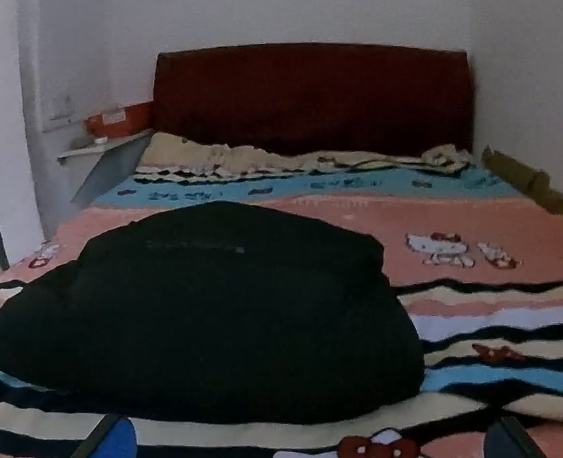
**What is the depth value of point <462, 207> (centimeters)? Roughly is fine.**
113cm

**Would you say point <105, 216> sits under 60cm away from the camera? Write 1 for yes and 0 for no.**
0

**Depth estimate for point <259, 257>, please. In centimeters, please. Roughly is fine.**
46cm

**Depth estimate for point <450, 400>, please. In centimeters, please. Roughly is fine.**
38cm

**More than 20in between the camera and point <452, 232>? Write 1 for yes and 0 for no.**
1

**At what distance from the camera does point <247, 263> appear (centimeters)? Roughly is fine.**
45cm

